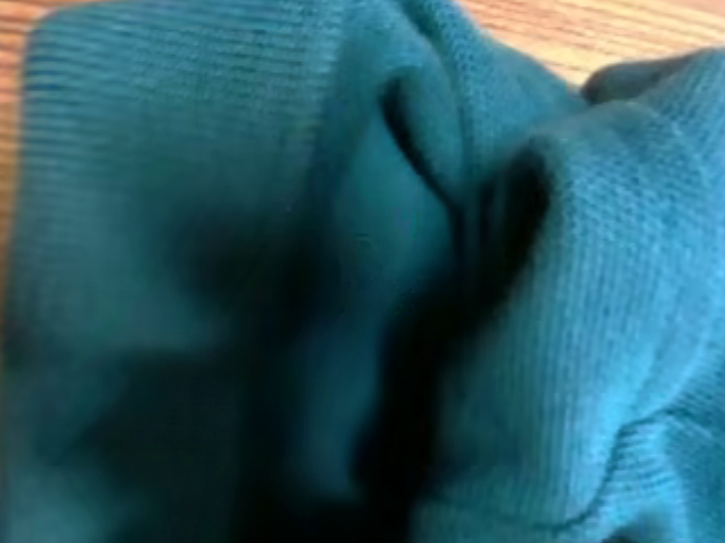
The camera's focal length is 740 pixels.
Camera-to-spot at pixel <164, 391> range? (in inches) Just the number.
3.5
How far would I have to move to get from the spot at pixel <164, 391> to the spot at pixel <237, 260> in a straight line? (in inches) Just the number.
0.7
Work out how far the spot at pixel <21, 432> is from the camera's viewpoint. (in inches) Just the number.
3.3
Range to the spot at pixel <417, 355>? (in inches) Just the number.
3.7
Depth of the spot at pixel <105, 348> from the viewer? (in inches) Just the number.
3.4
